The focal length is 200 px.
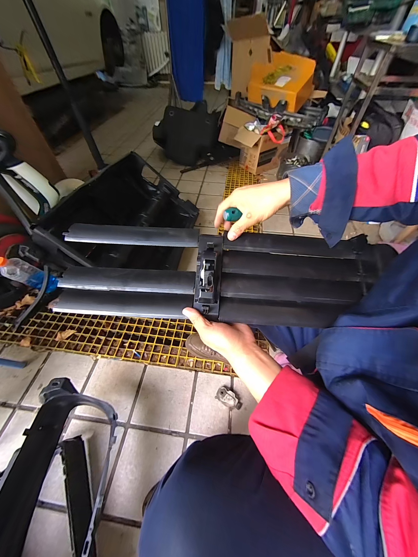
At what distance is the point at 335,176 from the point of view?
0.321m

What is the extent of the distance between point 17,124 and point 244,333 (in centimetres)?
158.6

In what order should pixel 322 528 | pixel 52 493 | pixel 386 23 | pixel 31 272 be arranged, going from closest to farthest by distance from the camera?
pixel 322 528
pixel 52 493
pixel 31 272
pixel 386 23

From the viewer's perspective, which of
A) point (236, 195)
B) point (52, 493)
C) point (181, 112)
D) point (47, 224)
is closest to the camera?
point (236, 195)

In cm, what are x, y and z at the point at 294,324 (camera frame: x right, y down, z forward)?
(16.4, 8.9, 37.7)

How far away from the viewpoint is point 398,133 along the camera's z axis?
3.764 feet

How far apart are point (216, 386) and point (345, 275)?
623 mm

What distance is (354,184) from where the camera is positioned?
1.030 feet

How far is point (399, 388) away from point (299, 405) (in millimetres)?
115

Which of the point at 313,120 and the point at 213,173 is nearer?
the point at 313,120

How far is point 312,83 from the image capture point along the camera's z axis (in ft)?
5.549

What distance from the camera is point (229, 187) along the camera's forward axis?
1739mm

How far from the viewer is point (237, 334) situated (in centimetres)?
34.6

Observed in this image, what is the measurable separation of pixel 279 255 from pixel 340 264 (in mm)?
134

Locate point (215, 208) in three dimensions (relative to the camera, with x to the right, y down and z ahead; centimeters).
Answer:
(5.3, -54.4, 153.2)

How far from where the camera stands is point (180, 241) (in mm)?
413

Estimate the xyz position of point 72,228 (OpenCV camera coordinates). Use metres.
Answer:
(-0.297, -0.108, 0.428)

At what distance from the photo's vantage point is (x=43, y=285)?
1027mm

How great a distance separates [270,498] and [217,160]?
2.337 m

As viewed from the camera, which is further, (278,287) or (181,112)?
(181,112)

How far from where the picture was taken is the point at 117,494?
1.956ft

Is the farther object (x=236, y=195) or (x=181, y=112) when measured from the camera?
(x=181, y=112)

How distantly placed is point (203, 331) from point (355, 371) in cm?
23.4
